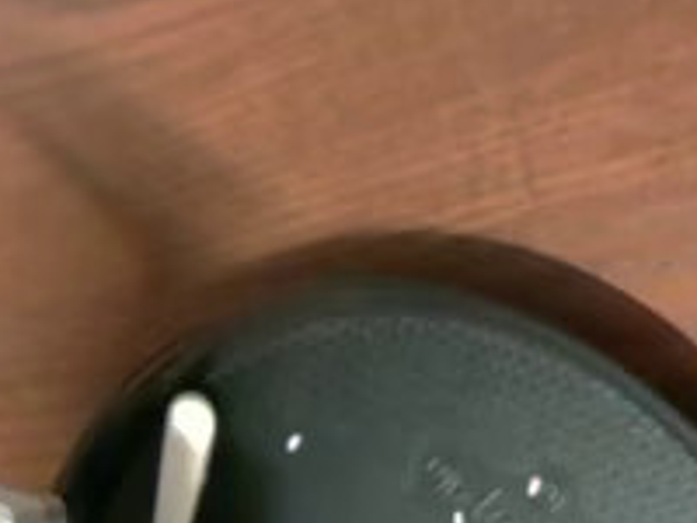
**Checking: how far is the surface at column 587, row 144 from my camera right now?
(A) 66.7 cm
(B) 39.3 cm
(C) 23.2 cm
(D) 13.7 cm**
B

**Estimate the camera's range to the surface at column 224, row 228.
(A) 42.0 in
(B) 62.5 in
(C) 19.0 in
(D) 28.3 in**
C

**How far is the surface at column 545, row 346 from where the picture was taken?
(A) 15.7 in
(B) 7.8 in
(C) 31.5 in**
A

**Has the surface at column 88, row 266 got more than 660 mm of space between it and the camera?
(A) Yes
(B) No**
B

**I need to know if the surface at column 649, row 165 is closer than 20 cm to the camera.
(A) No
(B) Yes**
A

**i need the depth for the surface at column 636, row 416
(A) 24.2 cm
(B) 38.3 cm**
B

